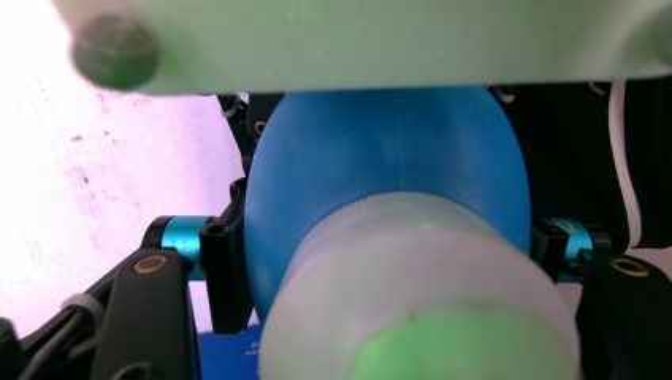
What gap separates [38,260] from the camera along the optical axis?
27.8cm

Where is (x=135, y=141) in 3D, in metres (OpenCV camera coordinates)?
(-0.150, -0.036, 0.255)

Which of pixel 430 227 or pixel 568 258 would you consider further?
pixel 568 258

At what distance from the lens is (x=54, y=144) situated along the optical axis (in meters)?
0.256

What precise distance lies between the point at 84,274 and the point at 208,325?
0.109 metres

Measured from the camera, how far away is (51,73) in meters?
0.245

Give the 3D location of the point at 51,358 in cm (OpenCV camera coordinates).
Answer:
(-5.6, 3.3, 6.7)

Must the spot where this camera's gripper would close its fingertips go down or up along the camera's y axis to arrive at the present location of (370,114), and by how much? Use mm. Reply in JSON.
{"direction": "up", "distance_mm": 25}

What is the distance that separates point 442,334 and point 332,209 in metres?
0.038

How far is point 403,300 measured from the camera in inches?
2.09

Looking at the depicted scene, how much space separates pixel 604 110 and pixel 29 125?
19.65 inches

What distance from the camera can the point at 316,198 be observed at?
0.083 m

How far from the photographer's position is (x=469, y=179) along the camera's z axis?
8.2cm

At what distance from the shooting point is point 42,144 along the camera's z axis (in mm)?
257

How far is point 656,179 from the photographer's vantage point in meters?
0.331

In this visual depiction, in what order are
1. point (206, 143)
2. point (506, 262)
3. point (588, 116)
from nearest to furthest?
point (506, 262) < point (206, 143) < point (588, 116)

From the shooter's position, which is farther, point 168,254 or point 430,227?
point 168,254

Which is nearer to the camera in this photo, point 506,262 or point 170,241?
point 506,262

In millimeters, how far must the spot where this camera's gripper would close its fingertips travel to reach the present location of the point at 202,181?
186

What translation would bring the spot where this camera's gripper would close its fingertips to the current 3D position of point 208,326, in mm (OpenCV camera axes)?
(-117, 108, 175)

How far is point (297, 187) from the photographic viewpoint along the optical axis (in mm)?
85

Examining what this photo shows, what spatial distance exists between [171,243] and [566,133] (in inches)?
14.78

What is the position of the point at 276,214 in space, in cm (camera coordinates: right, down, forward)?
(-1.5, 0.6, 8.7)

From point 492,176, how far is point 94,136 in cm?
27.9

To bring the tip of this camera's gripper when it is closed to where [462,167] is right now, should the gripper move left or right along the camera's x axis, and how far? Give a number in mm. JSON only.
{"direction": "right", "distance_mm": 21}

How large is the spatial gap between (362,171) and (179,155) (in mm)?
216

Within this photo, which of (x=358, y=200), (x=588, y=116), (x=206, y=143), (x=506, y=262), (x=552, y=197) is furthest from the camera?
(x=552, y=197)
